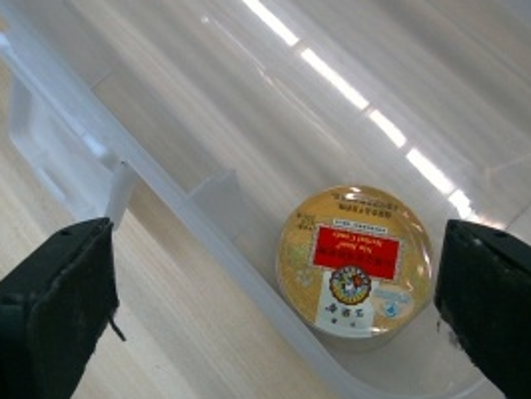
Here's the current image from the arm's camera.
What's the spatial distance between the red label at pixel (346, 248) and the round gold candy tin at pixel (356, 272) in mm? No need to be exact. -> 11 mm.
Estimate the round gold candy tin's real width, not how big it looks in the image. Report lengths in mm. No need to be exact. -> 67 mm.
What distance separates the red label from the camera in mm? No need to be exact. -> 196 mm.
How far does the round gold candy tin lie from the point of view of this shot in mm? No need to be exact. -> 193 mm.
